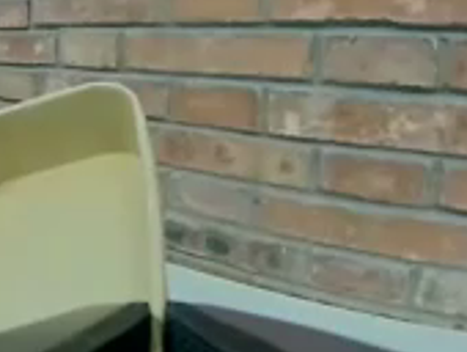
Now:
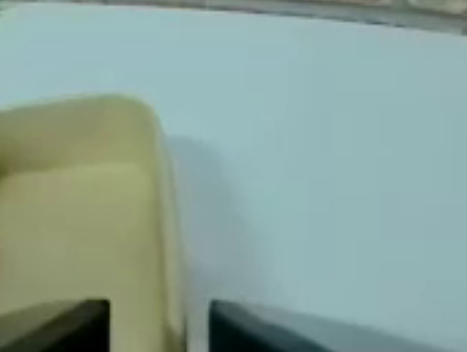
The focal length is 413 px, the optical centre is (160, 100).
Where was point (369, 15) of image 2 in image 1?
[383, 310]
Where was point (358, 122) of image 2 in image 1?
out of view
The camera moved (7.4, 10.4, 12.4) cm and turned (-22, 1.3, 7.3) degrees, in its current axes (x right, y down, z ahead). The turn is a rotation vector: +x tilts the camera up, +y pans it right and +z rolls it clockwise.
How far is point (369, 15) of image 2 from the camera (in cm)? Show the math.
Same point in image 1: (383, 310)
Lens distortion: too large to triangulate
Estimated depth ~ 32.3 cm
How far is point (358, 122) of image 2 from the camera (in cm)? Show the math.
Same point in image 1: out of view, so can't triangulate
Estimated depth ~ 22.6 cm
